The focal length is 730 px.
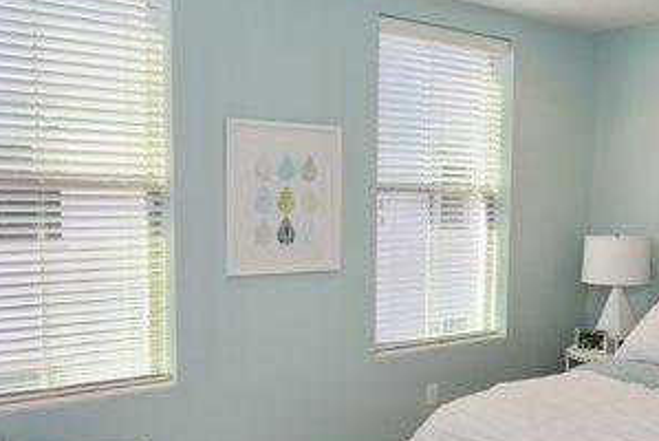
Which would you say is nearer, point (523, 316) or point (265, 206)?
point (265, 206)

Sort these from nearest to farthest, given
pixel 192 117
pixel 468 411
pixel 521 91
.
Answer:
1. pixel 468 411
2. pixel 192 117
3. pixel 521 91

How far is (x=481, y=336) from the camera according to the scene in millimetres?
4124

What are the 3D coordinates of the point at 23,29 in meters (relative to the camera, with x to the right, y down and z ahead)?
(-1.12, -0.69, 2.90)

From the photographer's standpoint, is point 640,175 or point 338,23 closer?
point 338,23

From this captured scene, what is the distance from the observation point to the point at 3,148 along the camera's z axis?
287 centimetres

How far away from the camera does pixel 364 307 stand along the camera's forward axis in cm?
367

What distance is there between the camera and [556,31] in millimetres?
4304

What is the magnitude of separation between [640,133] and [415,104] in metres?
1.44

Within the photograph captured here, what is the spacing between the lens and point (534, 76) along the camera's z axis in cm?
421

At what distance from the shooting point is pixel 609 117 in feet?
14.5

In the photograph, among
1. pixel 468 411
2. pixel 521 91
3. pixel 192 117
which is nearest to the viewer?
pixel 468 411

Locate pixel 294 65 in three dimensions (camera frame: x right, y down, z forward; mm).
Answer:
(-148, -696, 3411)

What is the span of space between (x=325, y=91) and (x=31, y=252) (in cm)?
145

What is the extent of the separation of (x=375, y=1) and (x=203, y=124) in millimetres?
1097

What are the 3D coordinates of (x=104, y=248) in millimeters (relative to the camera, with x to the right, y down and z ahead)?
(-893, 118, 3062)

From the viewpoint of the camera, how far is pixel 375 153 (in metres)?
3.67

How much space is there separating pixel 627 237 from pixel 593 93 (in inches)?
39.5

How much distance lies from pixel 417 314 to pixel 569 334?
118 cm

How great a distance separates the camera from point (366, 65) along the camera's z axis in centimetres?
363

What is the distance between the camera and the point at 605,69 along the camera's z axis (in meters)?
4.44

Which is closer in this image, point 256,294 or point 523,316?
point 256,294

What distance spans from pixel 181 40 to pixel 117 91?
33 centimetres
